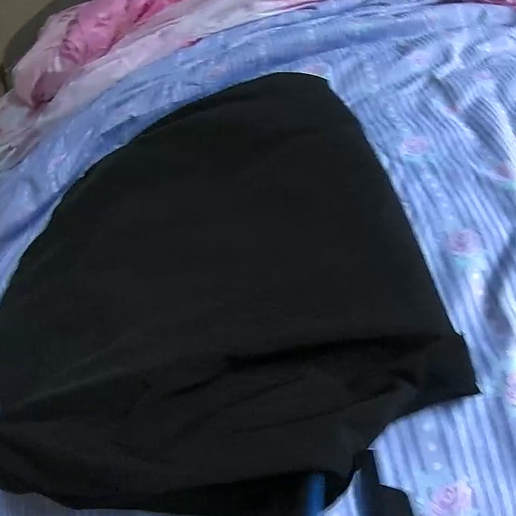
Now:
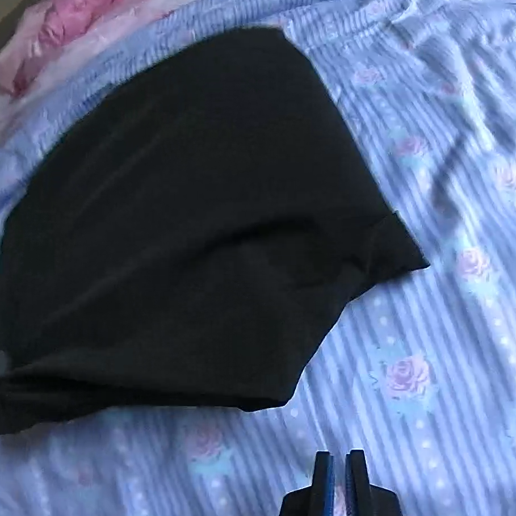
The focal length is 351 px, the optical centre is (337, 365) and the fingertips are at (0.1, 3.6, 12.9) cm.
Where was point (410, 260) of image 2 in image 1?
[463, 386]
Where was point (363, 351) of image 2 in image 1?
[410, 475]
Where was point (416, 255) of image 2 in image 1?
[469, 382]
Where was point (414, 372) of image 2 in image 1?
[458, 497]
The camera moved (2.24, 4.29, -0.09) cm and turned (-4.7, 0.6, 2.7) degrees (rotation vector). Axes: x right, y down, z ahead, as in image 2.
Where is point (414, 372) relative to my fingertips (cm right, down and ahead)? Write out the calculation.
Same point in image 1: (458, 497)
Lens distortion: too large to triangulate
Estimated depth: about 15.3 cm
Right of the camera = (x - centre x) * depth / focal length = (414 - 337) * 15.3 / 351 = 3.4 cm
Down from the camera = (y - centre y) * depth / focal length = (372 - 365) * 15.3 / 351 = 0.3 cm
From the fingertips = (right, down, depth) - fingertips = (3.4, 0.3, 15.3) - (0.1, 3.6, 12.9) = (3.3, -3.3, 2.4) cm
Would closing now pinch that exact spot? no
